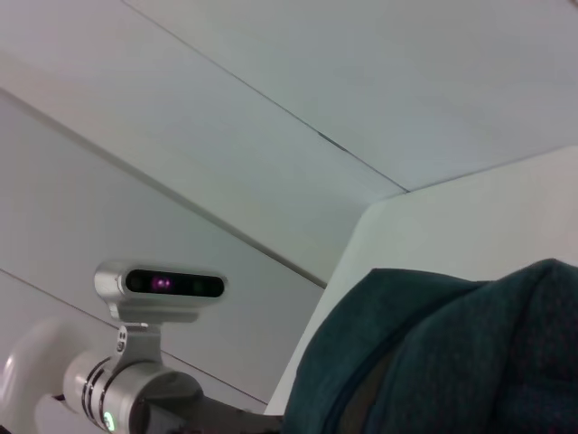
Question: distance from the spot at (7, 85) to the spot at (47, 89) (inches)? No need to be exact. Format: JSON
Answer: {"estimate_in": 7}

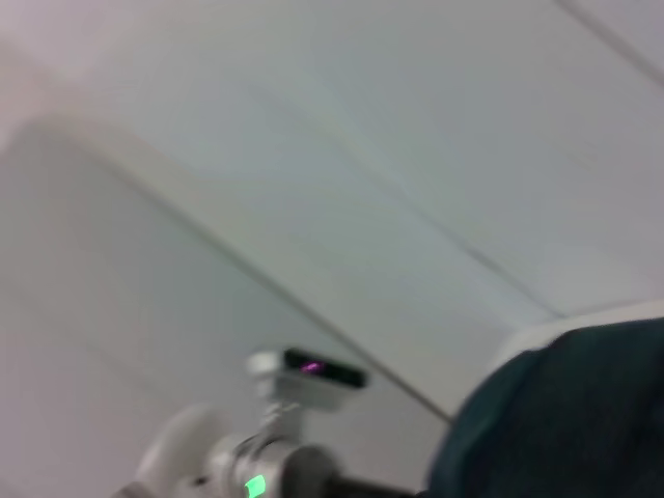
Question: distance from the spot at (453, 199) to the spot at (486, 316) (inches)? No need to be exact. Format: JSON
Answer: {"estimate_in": 11}

